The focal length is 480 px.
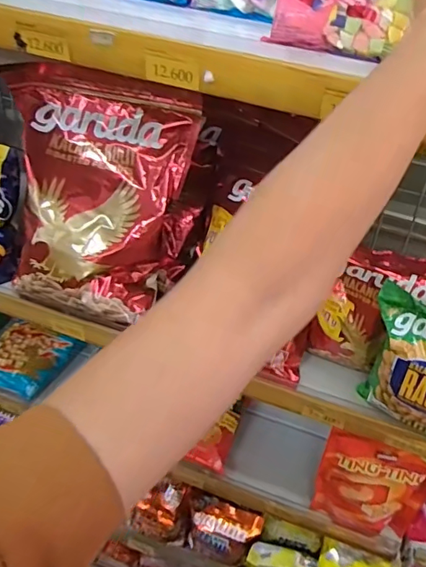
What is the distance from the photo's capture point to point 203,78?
0.400m

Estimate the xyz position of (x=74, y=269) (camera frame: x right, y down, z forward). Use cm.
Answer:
(-16.5, -1.9, 60.0)

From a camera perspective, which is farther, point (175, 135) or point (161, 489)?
point (161, 489)

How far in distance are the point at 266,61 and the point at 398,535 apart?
66.3 centimetres

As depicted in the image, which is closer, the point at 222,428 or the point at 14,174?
the point at 14,174

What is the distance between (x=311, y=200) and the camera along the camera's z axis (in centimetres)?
25.1

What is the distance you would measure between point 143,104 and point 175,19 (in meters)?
0.140

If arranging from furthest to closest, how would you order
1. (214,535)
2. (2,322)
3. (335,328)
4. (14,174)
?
(2,322) → (214,535) → (14,174) → (335,328)

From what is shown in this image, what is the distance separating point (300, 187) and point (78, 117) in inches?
17.68

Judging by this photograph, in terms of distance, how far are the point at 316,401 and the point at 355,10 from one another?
1.382 feet

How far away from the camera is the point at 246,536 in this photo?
0.801m

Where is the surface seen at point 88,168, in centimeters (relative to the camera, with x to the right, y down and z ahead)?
(-15.2, -14.4, 60.8)

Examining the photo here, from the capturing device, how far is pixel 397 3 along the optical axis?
1.345 ft

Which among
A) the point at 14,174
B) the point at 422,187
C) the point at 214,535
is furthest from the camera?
the point at 214,535

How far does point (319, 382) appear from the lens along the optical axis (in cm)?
59.4

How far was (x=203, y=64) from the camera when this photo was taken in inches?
15.58

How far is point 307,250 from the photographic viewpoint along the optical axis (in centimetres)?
25.7

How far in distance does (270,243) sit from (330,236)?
38mm

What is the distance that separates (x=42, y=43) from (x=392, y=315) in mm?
422

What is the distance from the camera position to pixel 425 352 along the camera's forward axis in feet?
1.517

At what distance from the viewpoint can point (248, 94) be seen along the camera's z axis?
410 millimetres

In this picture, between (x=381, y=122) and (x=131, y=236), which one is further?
(x=131, y=236)

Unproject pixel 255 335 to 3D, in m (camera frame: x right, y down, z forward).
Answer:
(0.023, 0.027, 0.253)
